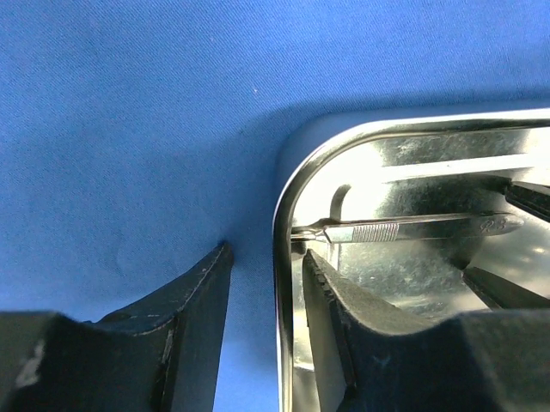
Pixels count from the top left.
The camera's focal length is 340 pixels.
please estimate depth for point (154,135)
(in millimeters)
120 mm
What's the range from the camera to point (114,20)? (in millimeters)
102 mm
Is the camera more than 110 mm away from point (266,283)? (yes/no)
yes
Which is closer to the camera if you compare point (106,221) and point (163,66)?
point (163,66)
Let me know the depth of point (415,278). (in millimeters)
168 mm
